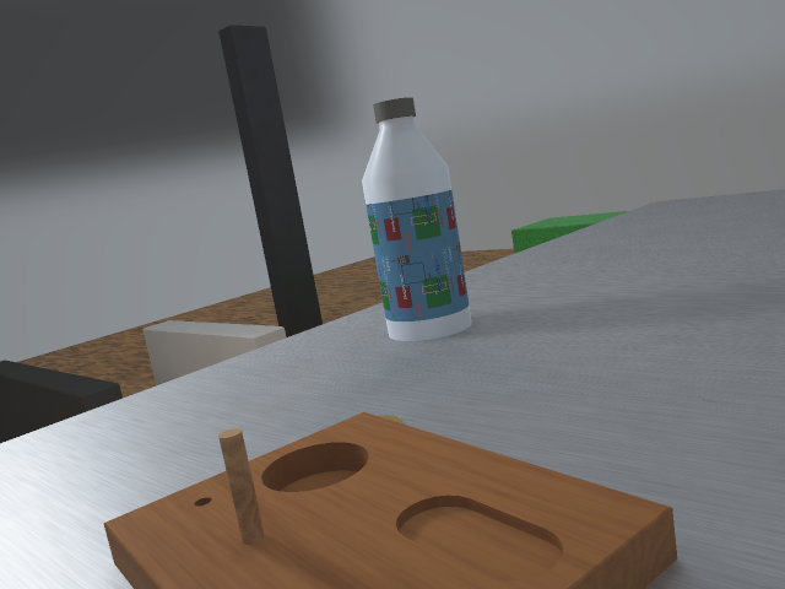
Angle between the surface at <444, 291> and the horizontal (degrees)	90°
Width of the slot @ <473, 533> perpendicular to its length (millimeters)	27mm
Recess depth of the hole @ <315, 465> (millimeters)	13mm
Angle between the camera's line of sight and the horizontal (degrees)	10°
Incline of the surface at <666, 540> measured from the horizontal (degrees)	90°
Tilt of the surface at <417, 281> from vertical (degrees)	0°
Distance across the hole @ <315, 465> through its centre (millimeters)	42mm
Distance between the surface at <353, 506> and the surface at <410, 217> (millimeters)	281mm
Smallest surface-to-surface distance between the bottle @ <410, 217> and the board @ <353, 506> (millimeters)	182mm
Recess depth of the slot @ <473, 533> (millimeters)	4mm
